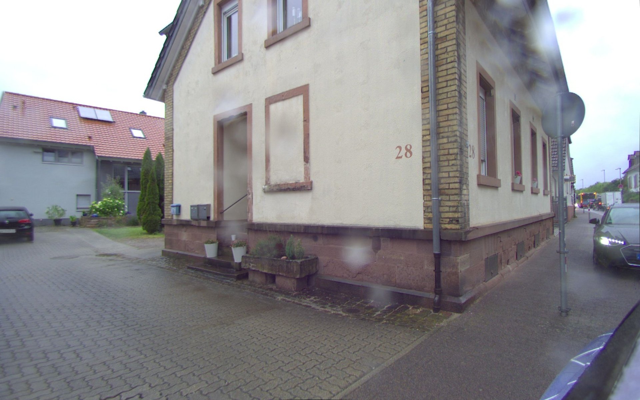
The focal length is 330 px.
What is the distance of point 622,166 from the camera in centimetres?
5338

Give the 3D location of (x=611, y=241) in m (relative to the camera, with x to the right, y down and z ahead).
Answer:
(6.11, 0.90, 6.83)

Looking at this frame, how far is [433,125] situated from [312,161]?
2504 mm

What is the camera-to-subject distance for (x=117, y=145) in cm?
2615

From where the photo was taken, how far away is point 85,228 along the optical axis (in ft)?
63.9

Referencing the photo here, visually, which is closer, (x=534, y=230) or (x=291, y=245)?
(x=291, y=245)

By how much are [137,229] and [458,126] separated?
19.5 meters

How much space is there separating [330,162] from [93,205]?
20964 millimetres

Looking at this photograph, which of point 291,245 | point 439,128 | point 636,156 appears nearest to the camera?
point 439,128

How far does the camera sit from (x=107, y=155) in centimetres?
2429

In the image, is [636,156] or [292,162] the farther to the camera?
[636,156]

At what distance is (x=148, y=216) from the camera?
55.7 feet

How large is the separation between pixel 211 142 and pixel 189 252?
10.3ft

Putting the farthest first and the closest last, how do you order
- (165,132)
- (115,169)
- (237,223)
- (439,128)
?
(115,169) > (165,132) > (237,223) > (439,128)

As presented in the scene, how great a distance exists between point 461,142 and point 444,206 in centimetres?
92

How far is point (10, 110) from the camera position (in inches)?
950

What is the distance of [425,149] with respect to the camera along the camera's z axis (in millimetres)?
5007

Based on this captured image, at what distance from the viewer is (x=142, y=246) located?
13488 mm

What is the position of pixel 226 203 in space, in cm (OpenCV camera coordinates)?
(-242, 19, 899)

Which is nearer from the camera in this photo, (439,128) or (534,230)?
(439,128)

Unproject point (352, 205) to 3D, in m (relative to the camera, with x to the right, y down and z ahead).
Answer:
(0.66, 0.17, 5.95)

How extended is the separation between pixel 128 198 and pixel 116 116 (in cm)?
862

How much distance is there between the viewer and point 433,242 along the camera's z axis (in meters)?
4.92
